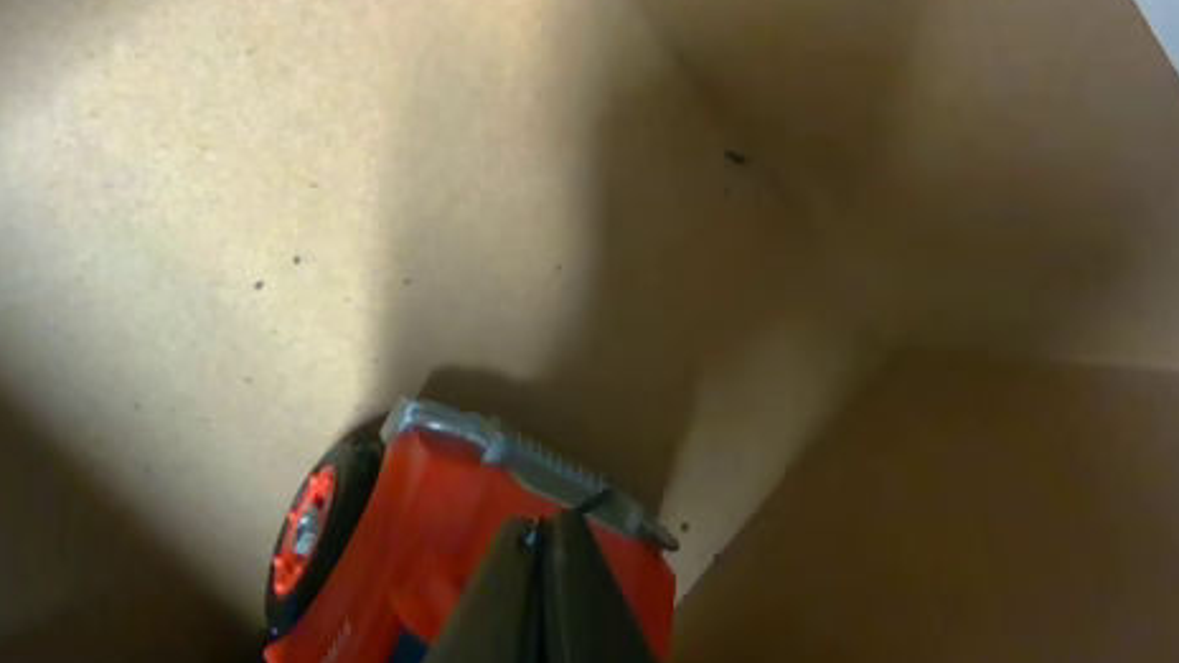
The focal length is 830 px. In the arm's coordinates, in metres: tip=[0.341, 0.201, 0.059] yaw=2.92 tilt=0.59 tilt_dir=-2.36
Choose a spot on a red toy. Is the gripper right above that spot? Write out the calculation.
Red toy: pixel (407, 499)
Going straight down, the gripper lands at: (451, 509)
Gap right in the image ≈ -0.007 m
Gap up in the image ≈ 0.002 m
Image right, in the arm's axes = (cos(yaw), sin(yaw)) = (cos(2.92), sin(2.92)) = (-0.976, 0.220)
Image up, in the arm's axes = (-sin(yaw), cos(yaw)) = (-0.220, -0.976)
Move = gap right × image right + gap up × image up = -0.007 × (-0.976, 0.220) + 0.002 × (-0.220, -0.976) = (0.006, -0.003) m
Goal = tip + move = (0.341, 0.201) + (0.006, -0.003) = (0.347, 0.198) m
Distance to move = √(0.006² + (-0.003)²) = 0.007 m
Lined up (within 0.02 m)? 0.007 < 0.02, so yes
